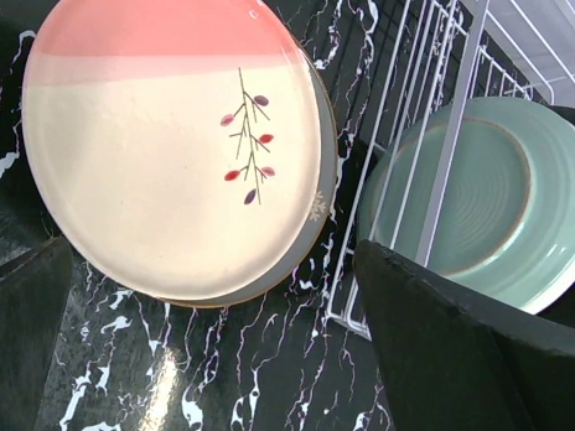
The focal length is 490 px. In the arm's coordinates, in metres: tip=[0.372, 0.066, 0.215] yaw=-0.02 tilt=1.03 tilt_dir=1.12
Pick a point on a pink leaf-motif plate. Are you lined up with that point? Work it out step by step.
Pink leaf-motif plate: pixel (175, 143)
Going straight down, the gripper lands at: (79, 227)
Gap right in the picture ≈ 0.060 m
Gap up in the picture ≈ 0.050 m
Picture right, in the arm's axes = (cos(yaw), sin(yaw)) = (cos(-0.02), sin(-0.02)) = (1.000, -0.020)
Picture up, in the arm's axes = (-sin(yaw), cos(yaw)) = (0.020, 1.000)
Move = gap right × picture right + gap up × picture up = 0.060 × (1.000, -0.020) + 0.050 × (0.020, 1.000) = (0.061, 0.049) m
Goal = tip + move = (0.372, 0.066) + (0.061, 0.049) = (0.433, 0.115) m
Distance to move = √(0.061² + 0.049²) = 0.078 m
Lined up (within 0.02 m)? 0.078 ≥ 0.02, so no
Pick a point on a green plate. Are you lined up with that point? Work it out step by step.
Green plate: pixel (522, 219)
Going straight down, the gripper lands at: (79, 227)
Gap right in the picture ≈ 0.277 m
Gap up in the picture ≈ 0.005 m
Picture right, in the arm's axes = (cos(yaw), sin(yaw)) = (cos(-0.02), sin(-0.02)) = (1.000, -0.020)
Picture up, in the arm's axes = (-sin(yaw), cos(yaw)) = (0.020, 1.000)
Move = gap right × picture right + gap up × picture up = 0.277 × (1.000, -0.020) + 0.005 × (0.020, 1.000) = (0.277, -0.001) m
Goal = tip + move = (0.372, 0.066) + (0.277, -0.001) = (0.649, 0.065) m
Distance to move = √(0.277² + (-0.001)²) = 0.277 m
Lined up (within 0.02 m)? 0.277 ≥ 0.02, so no
